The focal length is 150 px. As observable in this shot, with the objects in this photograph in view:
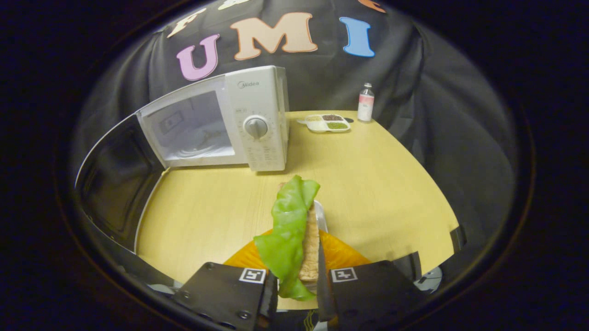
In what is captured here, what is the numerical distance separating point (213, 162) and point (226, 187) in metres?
0.103

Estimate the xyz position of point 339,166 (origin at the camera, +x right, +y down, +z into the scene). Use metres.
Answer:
(0.113, -0.007, 0.364)

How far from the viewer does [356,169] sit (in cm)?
35.0

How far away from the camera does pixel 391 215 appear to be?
238 millimetres

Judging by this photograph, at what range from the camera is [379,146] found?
0.423 metres

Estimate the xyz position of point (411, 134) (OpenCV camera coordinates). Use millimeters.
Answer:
(711, -240, 661)

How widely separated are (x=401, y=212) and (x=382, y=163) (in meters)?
0.171

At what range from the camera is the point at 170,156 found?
0.350m

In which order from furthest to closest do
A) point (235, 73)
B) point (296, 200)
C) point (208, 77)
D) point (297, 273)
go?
1. point (208, 77)
2. point (235, 73)
3. point (296, 200)
4. point (297, 273)

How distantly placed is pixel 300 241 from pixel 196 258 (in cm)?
25.6

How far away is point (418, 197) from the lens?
0.256 meters

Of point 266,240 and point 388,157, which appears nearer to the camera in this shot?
point 266,240

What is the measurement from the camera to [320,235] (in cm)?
11.6

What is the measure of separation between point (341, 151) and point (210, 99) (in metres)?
0.378

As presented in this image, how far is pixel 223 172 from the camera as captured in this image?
14.49 inches

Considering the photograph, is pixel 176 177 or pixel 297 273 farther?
pixel 176 177

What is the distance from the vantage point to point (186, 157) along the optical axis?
357 millimetres

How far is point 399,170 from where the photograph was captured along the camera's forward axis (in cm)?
33.5

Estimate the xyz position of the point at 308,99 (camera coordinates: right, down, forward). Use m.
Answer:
(0.065, -0.375, 0.631)

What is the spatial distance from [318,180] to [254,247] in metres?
0.255

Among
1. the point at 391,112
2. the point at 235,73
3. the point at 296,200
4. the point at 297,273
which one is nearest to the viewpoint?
the point at 297,273

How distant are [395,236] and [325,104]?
0.673 m

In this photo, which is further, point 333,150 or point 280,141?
point 333,150
